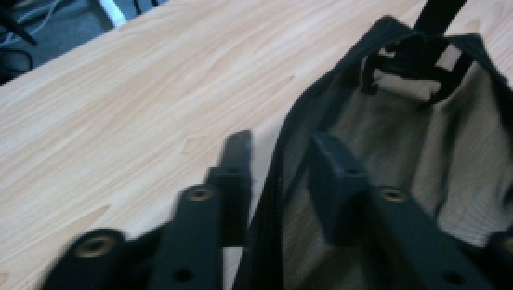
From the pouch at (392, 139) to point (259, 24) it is 17.1cm.
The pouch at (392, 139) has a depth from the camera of 18.8cm.
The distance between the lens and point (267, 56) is 24.3cm.
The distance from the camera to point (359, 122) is 19.8cm.
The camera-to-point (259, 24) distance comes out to 26.7cm.
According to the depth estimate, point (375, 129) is 19.3cm from the camera.
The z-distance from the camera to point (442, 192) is 16.9cm.
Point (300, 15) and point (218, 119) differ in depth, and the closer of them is point (218, 119).
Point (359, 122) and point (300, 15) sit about 13.7cm from each other.
